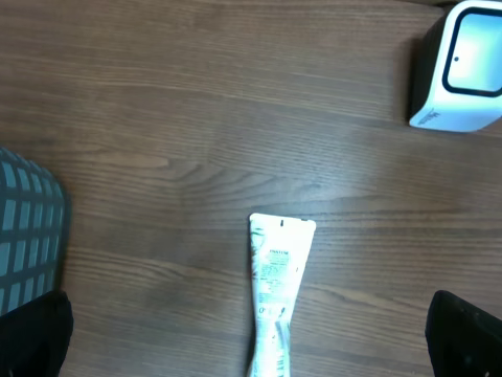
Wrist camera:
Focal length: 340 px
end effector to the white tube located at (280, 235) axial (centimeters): 26
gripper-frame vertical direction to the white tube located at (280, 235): down
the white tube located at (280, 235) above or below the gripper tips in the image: above
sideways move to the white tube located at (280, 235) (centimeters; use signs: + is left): -4
